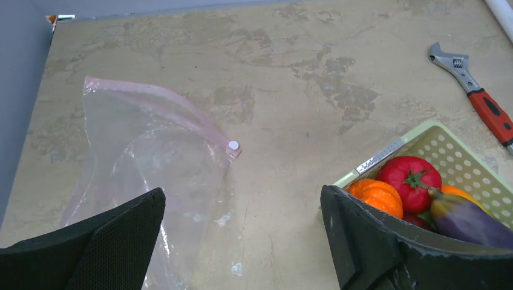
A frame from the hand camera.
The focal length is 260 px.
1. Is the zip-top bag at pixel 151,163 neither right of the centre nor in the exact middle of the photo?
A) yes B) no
A)
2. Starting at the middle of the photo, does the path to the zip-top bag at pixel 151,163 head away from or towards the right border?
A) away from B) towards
A)
